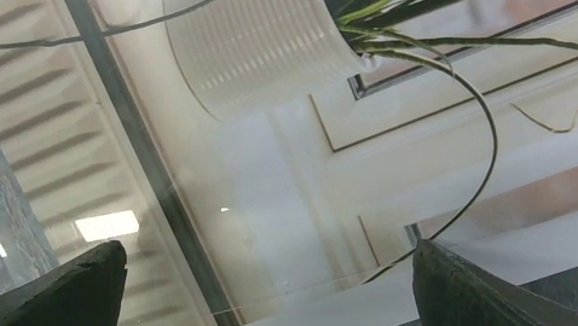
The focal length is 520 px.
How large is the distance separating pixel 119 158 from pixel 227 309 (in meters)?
0.058

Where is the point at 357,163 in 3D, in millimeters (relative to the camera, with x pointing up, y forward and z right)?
(0, 151, 19)

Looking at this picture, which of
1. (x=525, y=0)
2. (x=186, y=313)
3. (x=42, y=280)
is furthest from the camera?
(x=186, y=313)

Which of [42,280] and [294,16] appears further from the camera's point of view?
[294,16]

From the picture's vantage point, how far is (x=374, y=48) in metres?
0.146

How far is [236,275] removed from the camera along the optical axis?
160 mm

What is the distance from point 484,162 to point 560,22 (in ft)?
0.135

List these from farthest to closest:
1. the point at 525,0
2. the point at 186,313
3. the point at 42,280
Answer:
1. the point at 186,313
2. the point at 525,0
3. the point at 42,280

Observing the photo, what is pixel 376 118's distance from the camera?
0.489 feet

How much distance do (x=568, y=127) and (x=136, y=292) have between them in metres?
0.137

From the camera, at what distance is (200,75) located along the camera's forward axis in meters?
0.151

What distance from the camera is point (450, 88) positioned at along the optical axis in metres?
0.146

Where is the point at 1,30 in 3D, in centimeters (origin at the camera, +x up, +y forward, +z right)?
(3.9, 15.4, -8.6)

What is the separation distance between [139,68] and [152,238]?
0.052 meters

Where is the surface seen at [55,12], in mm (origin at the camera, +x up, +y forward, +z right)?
(44, 152, -68)

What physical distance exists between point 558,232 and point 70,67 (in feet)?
0.492

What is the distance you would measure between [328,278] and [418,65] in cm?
6.7

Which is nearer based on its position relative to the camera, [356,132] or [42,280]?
[42,280]

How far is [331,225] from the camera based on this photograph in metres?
0.155

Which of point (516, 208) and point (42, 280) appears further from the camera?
point (516, 208)

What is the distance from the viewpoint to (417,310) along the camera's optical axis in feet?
0.506

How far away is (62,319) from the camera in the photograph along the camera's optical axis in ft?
0.338

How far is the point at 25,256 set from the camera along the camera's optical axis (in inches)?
6.70
